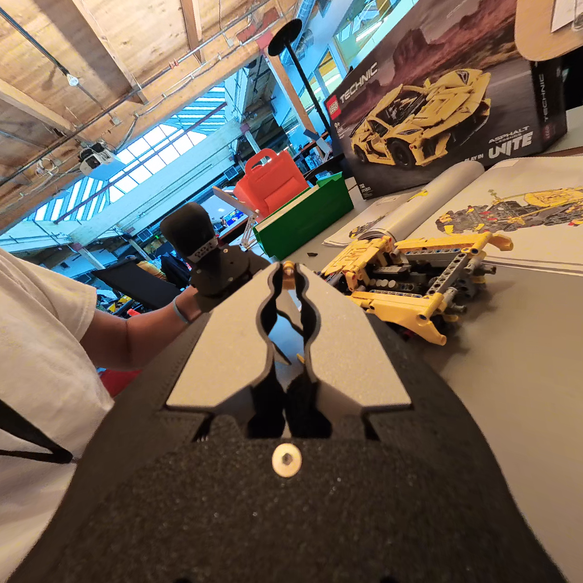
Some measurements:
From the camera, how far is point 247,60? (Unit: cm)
457.1 centimeters
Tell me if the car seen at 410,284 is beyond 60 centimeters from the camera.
No
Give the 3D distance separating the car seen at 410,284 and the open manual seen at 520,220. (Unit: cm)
15.0 centimeters
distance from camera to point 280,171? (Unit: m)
1.157 meters
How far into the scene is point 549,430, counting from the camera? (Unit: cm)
12.8 centimeters
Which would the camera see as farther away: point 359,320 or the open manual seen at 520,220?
The open manual seen at 520,220
